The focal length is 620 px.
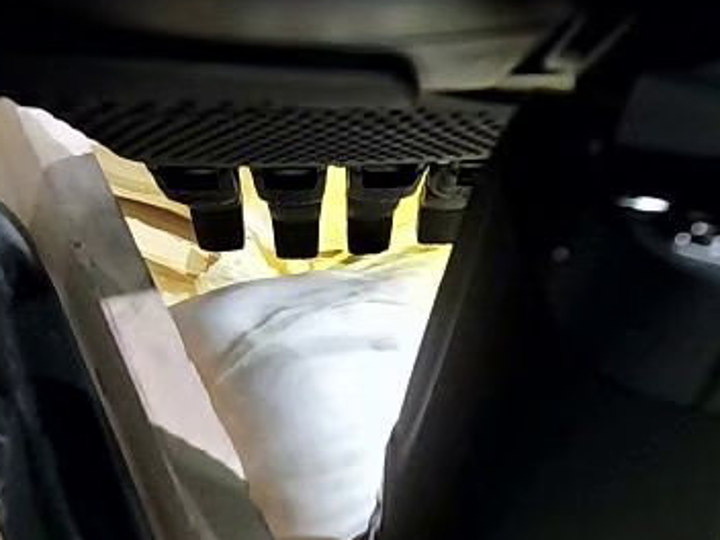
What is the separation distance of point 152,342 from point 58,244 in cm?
2.7

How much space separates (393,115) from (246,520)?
62 millimetres

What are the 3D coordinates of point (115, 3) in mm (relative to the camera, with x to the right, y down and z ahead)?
(-19, -21, 50)

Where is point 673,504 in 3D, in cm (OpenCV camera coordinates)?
(2.7, 2.0, 5.3)

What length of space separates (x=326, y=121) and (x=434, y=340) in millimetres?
26

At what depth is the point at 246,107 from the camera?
6.4 cm

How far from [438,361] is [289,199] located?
0.06 m

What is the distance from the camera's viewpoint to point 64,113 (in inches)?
2.70

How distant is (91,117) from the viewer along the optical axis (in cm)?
6.8

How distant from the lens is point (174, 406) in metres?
0.10

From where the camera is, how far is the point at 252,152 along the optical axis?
7.7 centimetres

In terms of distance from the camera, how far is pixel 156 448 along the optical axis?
89 millimetres

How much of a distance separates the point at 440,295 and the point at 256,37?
3.0cm

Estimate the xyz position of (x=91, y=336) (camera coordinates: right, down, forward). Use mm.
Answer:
(-44, 11, 100)

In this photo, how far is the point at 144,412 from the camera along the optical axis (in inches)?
3.60

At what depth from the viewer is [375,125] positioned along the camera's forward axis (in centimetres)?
6.8

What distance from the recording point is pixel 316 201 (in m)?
0.12

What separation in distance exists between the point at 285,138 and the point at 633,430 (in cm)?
4.7
